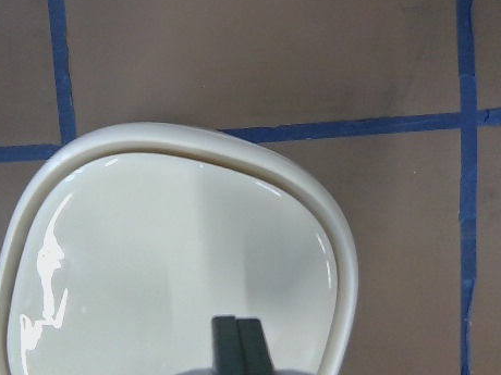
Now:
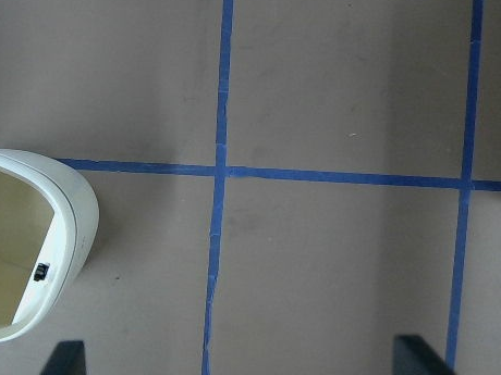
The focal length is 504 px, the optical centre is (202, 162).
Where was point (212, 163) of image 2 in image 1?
[456, 108]
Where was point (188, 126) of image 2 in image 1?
[413, 54]
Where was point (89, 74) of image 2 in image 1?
out of view
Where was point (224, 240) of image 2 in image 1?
[483, 225]
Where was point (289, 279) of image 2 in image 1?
out of view
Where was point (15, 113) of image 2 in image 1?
[138, 68]
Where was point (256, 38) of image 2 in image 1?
out of view
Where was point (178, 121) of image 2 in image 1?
[395, 47]
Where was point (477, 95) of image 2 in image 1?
out of view
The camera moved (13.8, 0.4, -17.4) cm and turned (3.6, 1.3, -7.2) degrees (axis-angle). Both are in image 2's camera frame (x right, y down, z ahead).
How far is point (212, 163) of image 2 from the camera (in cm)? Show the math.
Match in image 1: (456, 108)
Lens distortion: small
With the camera's turn undone = (456, 108) rotated by (-3.6, -1.3, 7.2) degrees = (444, 171)
Shift in x = 444 − 212 = 232 px
Pixels from centre = 444 − 202 = 242 px
Depth = (focal length × move right − pixels from centre × move ahead) / shift = (504 × 13.8 − 242 × (-17.4)) / 232 = (6955.2 − (-4210.8)) / 232 = 11166 / 232 = 48.1 cm
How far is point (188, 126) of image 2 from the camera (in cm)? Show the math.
Match in image 1: (413, 54)
Lens distortion: small
With the camera's turn undone = (413, 54) rotated by (-3.6, -1.3, 7.2) degrees = (407, 113)
Shift in x = 407 − 188 = 219 px
Pixels from centre = 407 − 202 = 205 px
Depth = (focal length × move right − pixels from centre × move ahead) / shift = (504 × 13.8 − 205 × (-17.4)) / 219 = (6955.2 − (-3567)) / 219 = 10522.2 / 219 = 48.0 cm
